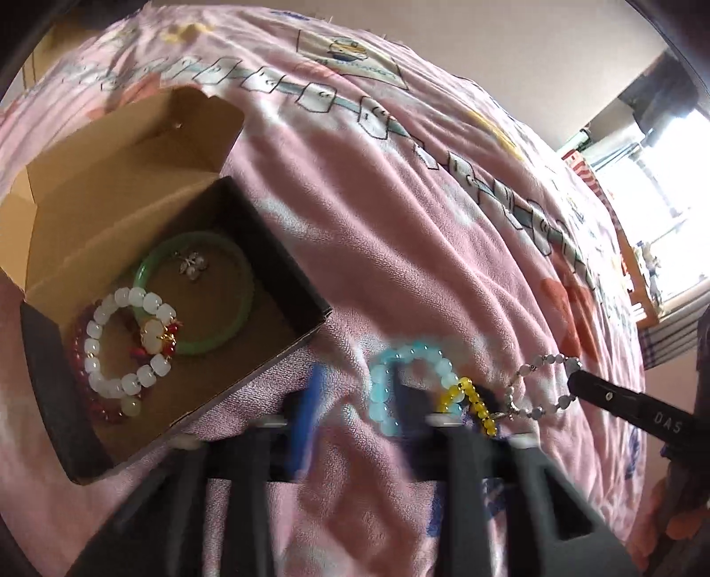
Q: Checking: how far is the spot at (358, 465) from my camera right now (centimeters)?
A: 13.3 cm
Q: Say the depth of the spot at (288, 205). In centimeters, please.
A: 16.7 cm
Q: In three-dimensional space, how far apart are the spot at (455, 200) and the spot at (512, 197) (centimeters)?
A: 11.8 cm
